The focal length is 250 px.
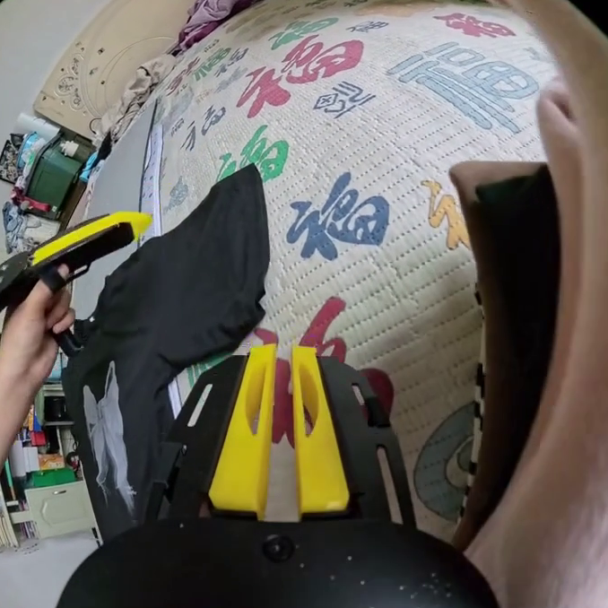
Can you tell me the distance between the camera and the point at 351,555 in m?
0.034

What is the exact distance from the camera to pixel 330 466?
0.199 feet

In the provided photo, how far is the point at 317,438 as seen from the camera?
2.73 inches

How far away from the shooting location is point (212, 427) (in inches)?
2.76

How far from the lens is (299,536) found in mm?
38

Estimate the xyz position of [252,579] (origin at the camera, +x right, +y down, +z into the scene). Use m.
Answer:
(-0.009, 0.051, 0.028)

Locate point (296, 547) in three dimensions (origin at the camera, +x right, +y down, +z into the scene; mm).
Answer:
(-1, 48, 35)

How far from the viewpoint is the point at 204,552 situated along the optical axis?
3.2cm

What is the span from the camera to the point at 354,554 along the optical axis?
34mm

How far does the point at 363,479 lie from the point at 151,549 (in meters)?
0.056

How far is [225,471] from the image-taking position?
0.057m

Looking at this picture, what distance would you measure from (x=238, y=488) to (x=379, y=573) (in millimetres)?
41

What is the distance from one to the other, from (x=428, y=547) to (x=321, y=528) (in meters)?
0.025

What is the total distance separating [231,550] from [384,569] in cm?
3.2

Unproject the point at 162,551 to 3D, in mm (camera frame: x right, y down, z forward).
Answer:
(-29, 50, 30)

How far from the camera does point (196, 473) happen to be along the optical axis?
2.16 inches

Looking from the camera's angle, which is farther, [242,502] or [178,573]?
[242,502]
